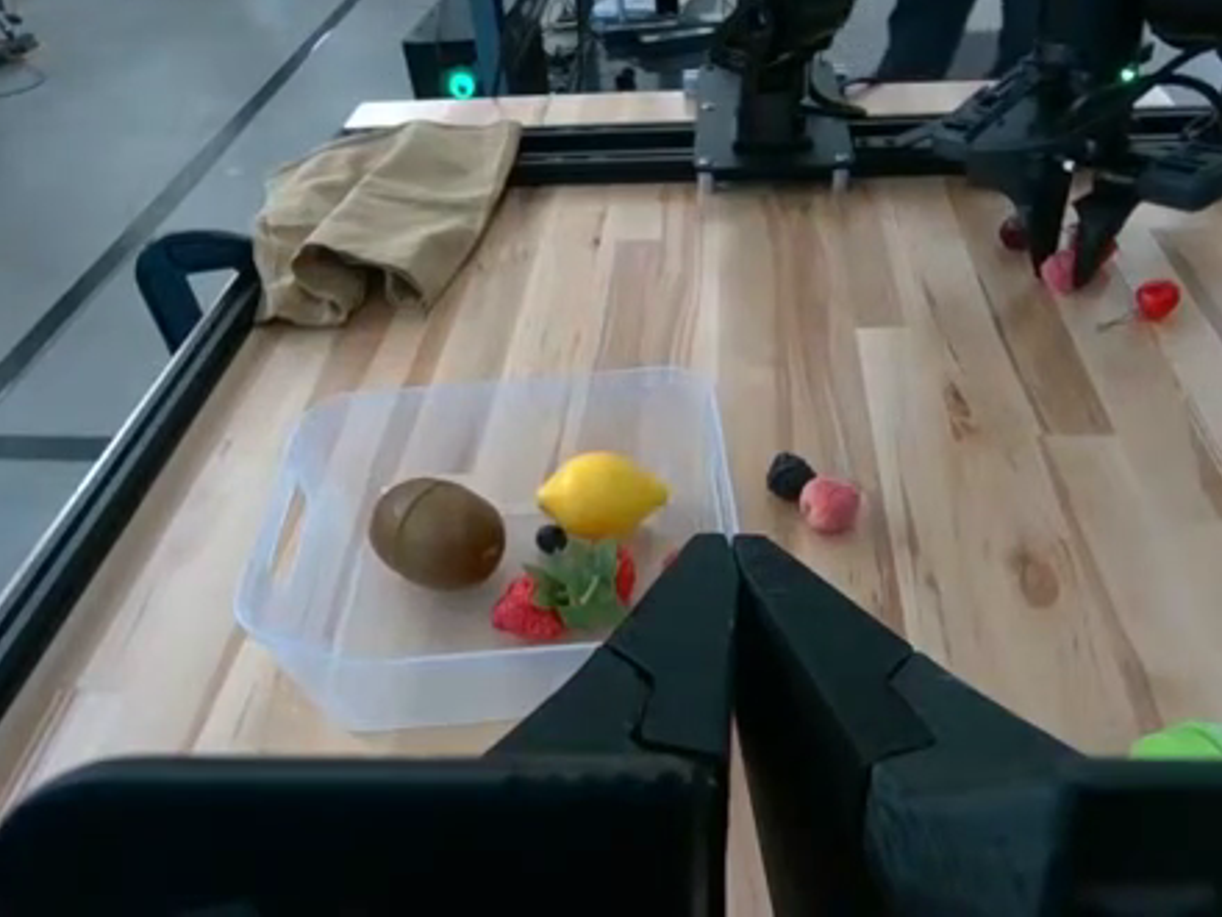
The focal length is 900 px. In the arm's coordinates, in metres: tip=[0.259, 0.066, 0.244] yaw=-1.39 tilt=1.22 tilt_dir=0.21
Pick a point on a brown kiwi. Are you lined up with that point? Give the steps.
Brown kiwi: pixel (437, 529)
Where the gripper would land if it went straight down: below the picture
Offset right in the picture: about -0.131 m
Offset up in the picture: about 0.215 m
Picture right, in the arm's axes = (cos(yaw), sin(yaw)) = (cos(-1.39), sin(-1.39)) = (0.180, -0.984)
Picture up, in the arm's axes = (-sin(yaw), cos(yaw)) = (0.984, 0.180)
Move = offset right * picture right + offset up * picture up = -0.131 * (0.180, -0.984) + 0.215 * (0.984, 0.180) = (0.188, 0.168) m
Goal = tip + move = (0.259, 0.066) + (0.188, 0.168) = (0.447, 0.234) m
Distance to move = sqrt(0.188^2 + 0.168^2) = 0.252 m
Lined up (within 0.02 m)? 0.252 >= 0.02, so no
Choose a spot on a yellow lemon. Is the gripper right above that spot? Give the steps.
Yellow lemon: pixel (604, 498)
Where the gripper would land if it went straight down: below the picture
Offset right in the picture: about -0.055 m
Offset up in the picture: about 0.233 m
Picture right, in the arm's axes = (cos(yaw), sin(yaw)) = (cos(-1.39), sin(-1.39)) = (0.180, -0.984)
Picture up, in the arm's axes = (-sin(yaw), cos(yaw)) = (0.984, 0.180)
Move = offset right * picture right + offset up * picture up = -0.055 * (0.180, -0.984) + 0.233 * (0.984, 0.180) = (0.219, 0.096) m
Goal = tip + move = (0.259, 0.066) + (0.219, 0.096) = (0.478, 0.162) m
Distance to move = sqrt(0.219^2 + 0.096^2) = 0.239 m
Lined up (within 0.02 m)? 0.239 >= 0.02, so no
